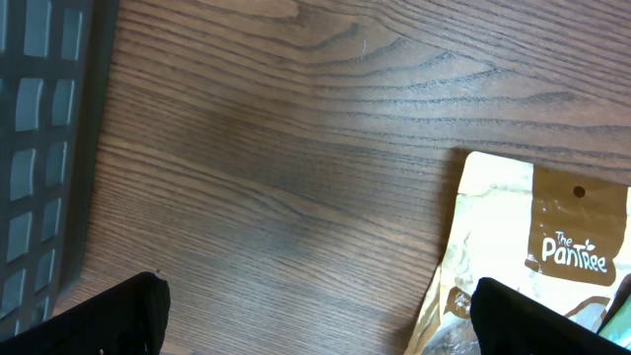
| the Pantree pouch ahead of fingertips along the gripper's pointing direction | 8.5 cm |
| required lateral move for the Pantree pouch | Right |
